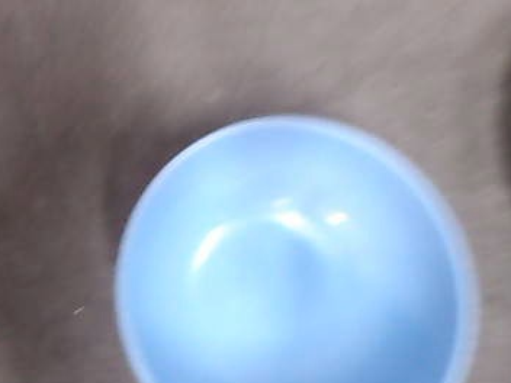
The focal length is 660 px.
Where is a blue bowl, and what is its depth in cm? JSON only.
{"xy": [296, 283], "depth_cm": 29.0}
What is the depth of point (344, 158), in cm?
26.9
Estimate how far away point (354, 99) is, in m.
0.316
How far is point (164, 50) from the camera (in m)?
0.300
